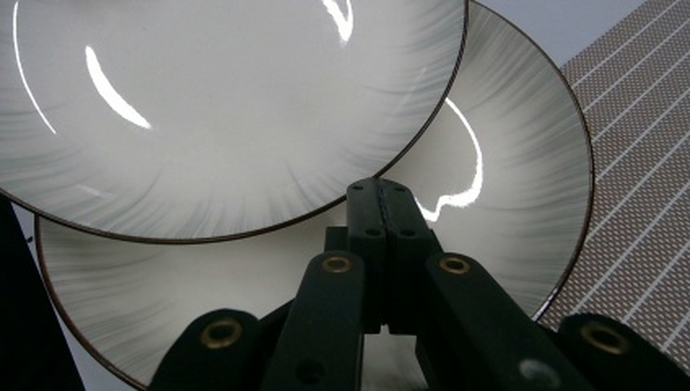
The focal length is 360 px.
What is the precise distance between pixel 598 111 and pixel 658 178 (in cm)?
4.0

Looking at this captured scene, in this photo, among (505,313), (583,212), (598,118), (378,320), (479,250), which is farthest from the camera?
(598,118)

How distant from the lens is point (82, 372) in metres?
0.126

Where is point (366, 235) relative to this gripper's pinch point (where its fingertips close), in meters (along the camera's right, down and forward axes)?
(-0.004, 0.002, -0.036)

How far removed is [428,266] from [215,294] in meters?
0.092

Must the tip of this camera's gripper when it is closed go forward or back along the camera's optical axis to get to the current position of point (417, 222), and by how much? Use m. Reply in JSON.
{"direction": "back", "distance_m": 0.031}

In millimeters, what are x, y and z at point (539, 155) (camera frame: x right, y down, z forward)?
(68, -14, 123)

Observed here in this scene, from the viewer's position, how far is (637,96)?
0.173 meters

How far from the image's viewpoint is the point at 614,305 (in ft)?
0.418

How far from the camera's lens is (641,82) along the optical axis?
178 millimetres

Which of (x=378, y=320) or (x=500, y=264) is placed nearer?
(x=378, y=320)

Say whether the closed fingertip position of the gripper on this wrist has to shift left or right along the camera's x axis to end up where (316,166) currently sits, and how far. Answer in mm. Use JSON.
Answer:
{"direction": "left", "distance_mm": 21}

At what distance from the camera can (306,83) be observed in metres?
0.166

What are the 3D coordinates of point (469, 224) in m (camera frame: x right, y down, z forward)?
(0.046, 0.011, 0.129)

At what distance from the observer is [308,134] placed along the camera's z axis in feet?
0.522

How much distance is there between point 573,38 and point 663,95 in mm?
54

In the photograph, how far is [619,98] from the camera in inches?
6.83

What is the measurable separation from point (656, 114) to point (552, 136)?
0.093m

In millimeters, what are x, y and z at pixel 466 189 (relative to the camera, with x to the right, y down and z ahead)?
(47, -2, 137)

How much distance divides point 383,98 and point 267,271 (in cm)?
8.8

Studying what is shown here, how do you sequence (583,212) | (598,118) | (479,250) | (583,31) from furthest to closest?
(583,31) > (598,118) > (479,250) > (583,212)

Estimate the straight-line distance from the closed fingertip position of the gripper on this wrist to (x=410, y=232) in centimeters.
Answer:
3.5

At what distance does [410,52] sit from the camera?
15.5 centimetres

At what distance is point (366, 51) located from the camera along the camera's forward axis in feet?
0.534

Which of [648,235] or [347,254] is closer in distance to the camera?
[347,254]

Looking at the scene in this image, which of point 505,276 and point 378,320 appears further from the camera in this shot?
point 505,276
